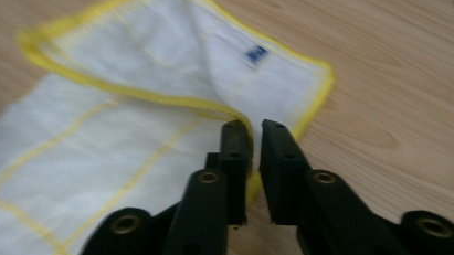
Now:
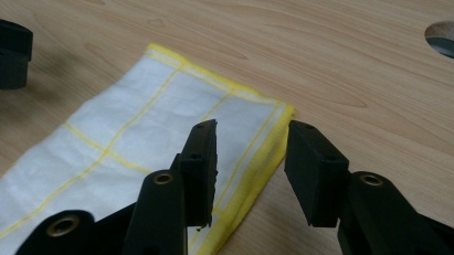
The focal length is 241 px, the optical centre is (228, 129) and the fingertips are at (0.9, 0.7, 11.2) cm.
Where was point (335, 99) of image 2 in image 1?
[370, 56]
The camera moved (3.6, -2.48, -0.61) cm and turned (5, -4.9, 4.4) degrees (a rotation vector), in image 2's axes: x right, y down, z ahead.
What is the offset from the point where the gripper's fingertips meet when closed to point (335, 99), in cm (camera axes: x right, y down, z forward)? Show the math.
Same point in image 1: (370, 56)
Lens distortion: small
With the camera's turn undone = (370, 56) rotated by (-5, 4.9, -4.4) degrees = (390, 63)
Shift in x = 390 − 335 = 55 px
Pixels from centre = 390 − 228 = 162 px
Depth = (focal length × move right − pixels from centre × move ahead) / shift = (241 × 3.6 − 162 × (-0.61)) / 55 = (867.6 − (-98.82)) / 55 = 966.42 / 55 = 17.6 cm
Right of the camera = (x − centre x) × depth / focal length = (335 − 228) × 17.6 / 241 = 7.8 cm
Down from the camera = (y − centre y) × depth / focal length = (99 − 129) × 17.6 / 241 = -2.2 cm
Offset = (right, down, depth) − fingertips = (7.8, -2.2, 17.6) − (0.9, 0.7, 11.2) = (6.9, -2.9, 6.4) cm
Would closing now pinch that exact spot? no
